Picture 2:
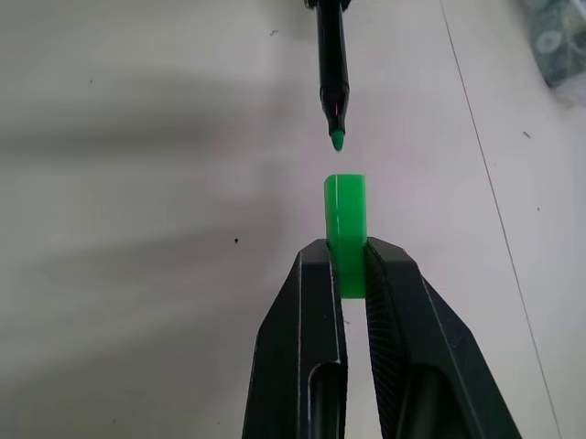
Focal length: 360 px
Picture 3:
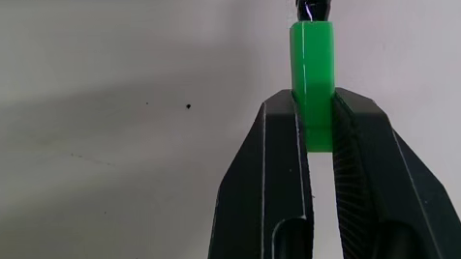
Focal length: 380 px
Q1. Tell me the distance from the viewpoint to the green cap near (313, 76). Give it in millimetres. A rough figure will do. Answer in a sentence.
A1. That's 98 mm.

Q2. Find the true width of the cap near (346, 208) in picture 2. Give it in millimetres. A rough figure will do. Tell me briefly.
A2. 10 mm, roughly.

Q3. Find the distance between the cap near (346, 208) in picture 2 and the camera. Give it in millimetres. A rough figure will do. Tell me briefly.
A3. 95 mm, roughly.

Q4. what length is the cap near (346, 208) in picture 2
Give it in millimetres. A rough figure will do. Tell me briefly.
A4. About 33 mm, I think.

